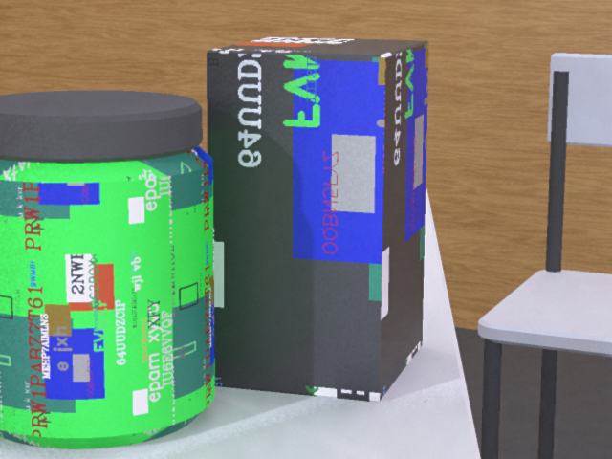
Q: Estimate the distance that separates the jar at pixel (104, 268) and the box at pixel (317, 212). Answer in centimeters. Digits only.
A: 8.9
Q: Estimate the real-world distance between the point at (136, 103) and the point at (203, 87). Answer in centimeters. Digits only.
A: 360.3
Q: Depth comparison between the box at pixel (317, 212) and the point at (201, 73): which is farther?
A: point at (201, 73)
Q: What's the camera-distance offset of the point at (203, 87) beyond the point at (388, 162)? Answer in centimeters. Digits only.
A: 355.0
